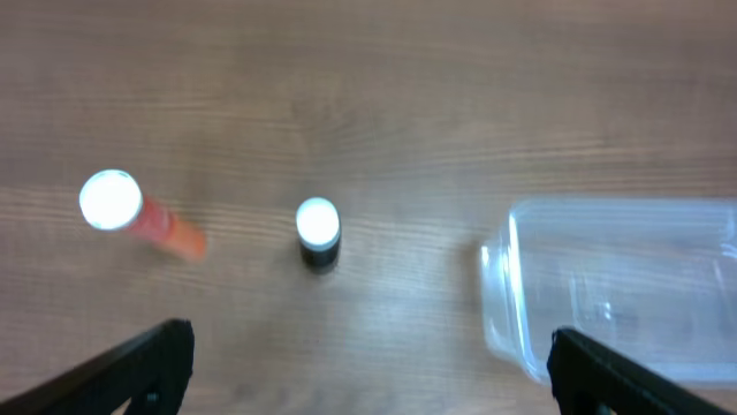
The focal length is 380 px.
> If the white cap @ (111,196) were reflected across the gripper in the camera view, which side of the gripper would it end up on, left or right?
right
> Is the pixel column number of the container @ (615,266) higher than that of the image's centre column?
yes
